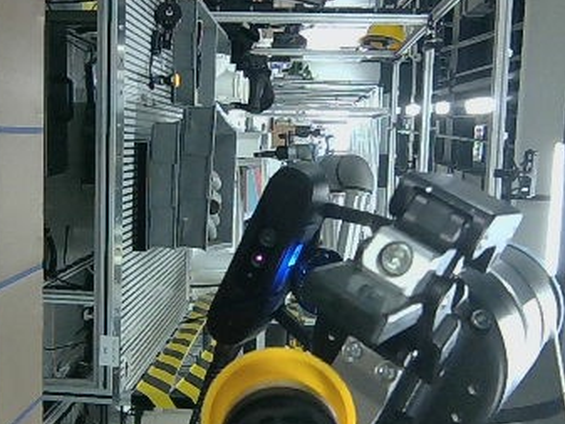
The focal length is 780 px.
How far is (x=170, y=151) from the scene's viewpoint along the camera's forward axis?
2.263 m

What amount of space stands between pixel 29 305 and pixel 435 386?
1.133 m

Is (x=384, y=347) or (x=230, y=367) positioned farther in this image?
(x=384, y=347)

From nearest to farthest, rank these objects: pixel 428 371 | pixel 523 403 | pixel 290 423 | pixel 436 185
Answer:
1. pixel 290 423
2. pixel 436 185
3. pixel 428 371
4. pixel 523 403

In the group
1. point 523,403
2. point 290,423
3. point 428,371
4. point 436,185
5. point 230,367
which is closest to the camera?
point 290,423

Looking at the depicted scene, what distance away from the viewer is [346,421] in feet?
0.634

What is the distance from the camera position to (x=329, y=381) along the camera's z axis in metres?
0.196

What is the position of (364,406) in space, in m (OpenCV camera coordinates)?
(0.026, 0.062, 0.249)

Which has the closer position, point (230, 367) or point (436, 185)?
point (230, 367)

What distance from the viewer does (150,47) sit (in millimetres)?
2234

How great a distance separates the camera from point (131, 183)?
2.080 m

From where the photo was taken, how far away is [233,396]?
19.3cm

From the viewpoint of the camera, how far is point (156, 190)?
226.3 centimetres

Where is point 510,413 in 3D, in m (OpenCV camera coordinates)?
(0.115, 0.102, 0.402)

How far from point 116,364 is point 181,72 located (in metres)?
1.005

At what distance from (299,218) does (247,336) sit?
0.204 ft

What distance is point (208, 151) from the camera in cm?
226.9

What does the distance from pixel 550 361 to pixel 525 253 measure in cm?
5.7

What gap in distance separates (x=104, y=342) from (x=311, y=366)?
1.860 metres

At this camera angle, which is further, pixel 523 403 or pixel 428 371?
pixel 523 403

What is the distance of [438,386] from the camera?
11.33 inches

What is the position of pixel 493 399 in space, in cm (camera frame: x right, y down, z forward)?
(7.6, 6.8, 28.9)

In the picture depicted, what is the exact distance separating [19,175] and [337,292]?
1079 millimetres
